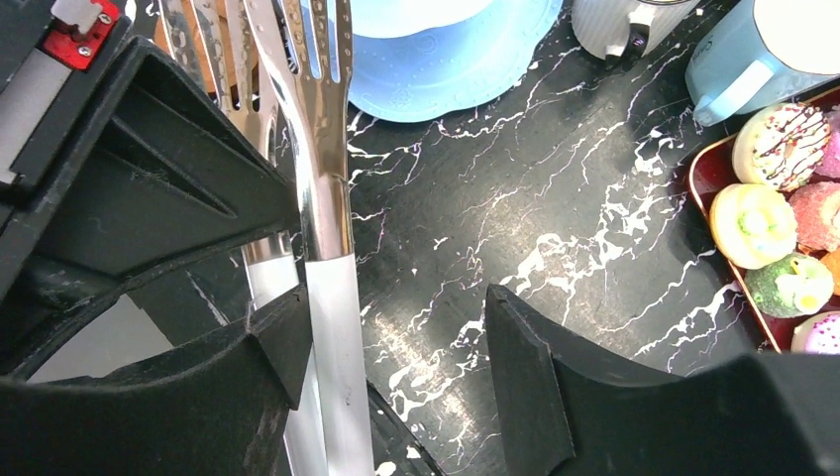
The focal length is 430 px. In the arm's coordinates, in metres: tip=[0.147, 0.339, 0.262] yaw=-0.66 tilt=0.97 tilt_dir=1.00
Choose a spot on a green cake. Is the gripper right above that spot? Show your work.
Green cake: pixel (791, 285)
Spot straight below the gripper: (443, 286)
Error right in the image ≈ 0.273 m
Error up in the image ≈ 0.001 m
Image right, in the arm's axes = (cos(yaw), sin(yaw)) = (cos(-0.66), sin(-0.66)) = (0.790, -0.613)
Image up, in the arm's axes = (-sin(yaw), cos(yaw)) = (0.613, 0.790)
Move = error right * image right + error up * image up = 0.273 * (0.790, -0.613) + 0.001 * (0.613, 0.790) = (0.216, -0.167) m
New position = tip + move = (0.147, 0.339) + (0.216, -0.167) = (0.363, 0.172) m
Distance to move = sqrt(0.216^2 + (-0.167)^2) = 0.273 m
Lined up (within 0.02 m)? 0.273 >= 0.02, so no
